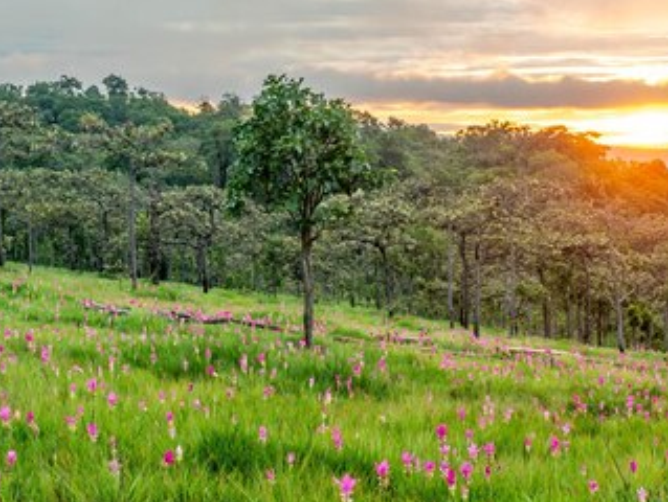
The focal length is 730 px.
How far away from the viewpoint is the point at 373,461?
493cm

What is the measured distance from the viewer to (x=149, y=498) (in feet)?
12.1

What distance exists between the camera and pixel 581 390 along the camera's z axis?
11.6 metres

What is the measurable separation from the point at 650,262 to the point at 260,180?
246 feet

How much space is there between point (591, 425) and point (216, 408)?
14.3 ft

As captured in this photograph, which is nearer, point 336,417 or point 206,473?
point 206,473

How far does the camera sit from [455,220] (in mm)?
58445

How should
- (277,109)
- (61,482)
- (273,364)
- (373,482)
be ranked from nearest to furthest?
1. (61,482)
2. (373,482)
3. (273,364)
4. (277,109)

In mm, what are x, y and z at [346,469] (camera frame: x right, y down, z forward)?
(68, 1450, 4841)

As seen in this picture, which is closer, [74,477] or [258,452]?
[74,477]

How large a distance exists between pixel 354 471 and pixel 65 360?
471cm

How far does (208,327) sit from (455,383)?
670cm

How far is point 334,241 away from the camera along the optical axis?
78.6 meters

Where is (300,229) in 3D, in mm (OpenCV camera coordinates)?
(-693, -415, 14194)

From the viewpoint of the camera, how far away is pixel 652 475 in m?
5.66

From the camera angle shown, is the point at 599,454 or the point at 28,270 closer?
the point at 599,454

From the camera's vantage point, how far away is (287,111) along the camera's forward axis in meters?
13.6

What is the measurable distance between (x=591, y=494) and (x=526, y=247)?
7026 cm

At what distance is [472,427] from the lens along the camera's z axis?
6.70 m

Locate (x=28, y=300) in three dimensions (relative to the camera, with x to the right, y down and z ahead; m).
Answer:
(-8.08, 1.31, 18.19)

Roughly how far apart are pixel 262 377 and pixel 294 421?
2319 millimetres

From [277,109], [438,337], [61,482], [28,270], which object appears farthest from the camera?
[28,270]

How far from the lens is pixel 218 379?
315 inches
